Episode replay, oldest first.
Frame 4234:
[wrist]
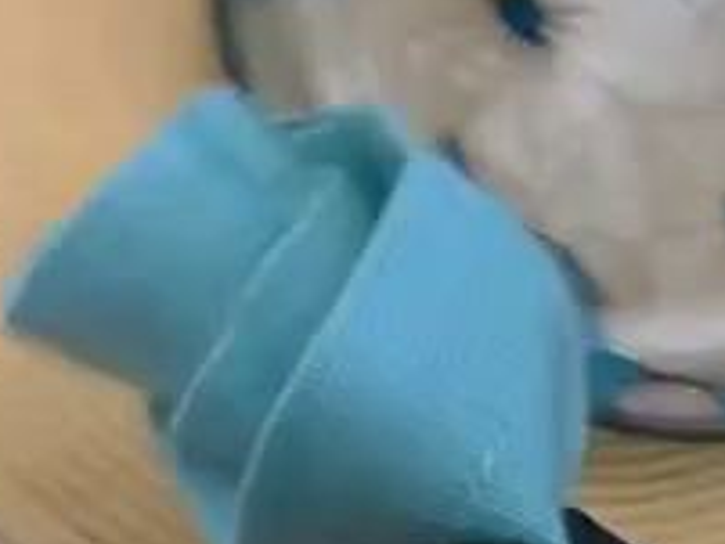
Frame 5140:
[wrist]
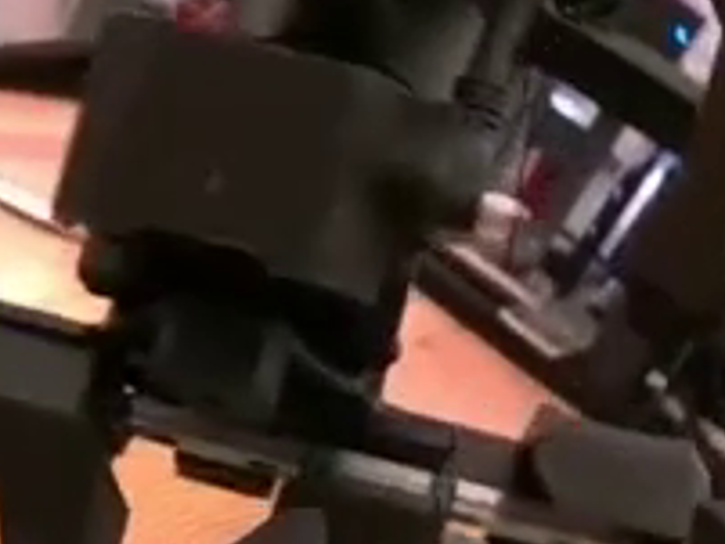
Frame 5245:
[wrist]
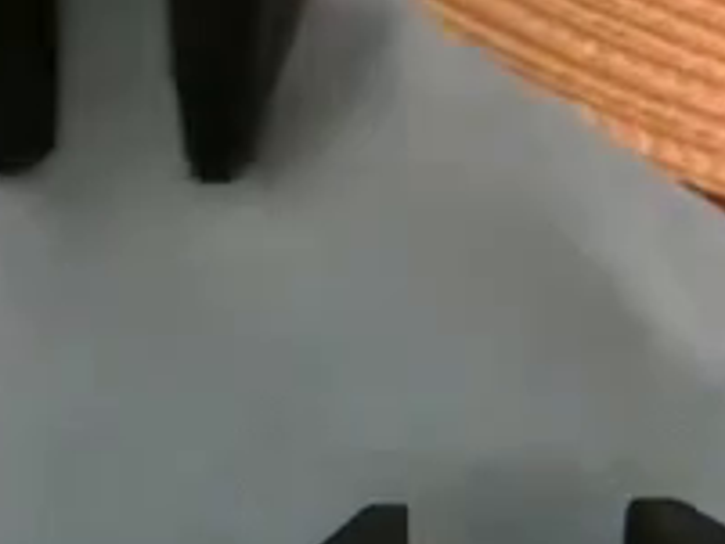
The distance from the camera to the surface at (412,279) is 14.1 centimeters.
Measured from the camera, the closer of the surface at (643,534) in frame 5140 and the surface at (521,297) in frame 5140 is the surface at (643,534) in frame 5140.
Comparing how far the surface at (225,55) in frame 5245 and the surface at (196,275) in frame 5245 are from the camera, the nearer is the surface at (225,55) in frame 5245.
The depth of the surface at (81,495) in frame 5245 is 12.6 centimeters.
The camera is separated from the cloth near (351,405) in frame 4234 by 9.1 centimeters.
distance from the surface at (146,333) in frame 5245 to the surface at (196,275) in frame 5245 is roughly 0.9 centimeters
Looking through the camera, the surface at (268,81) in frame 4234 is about 26.8 centimeters away.
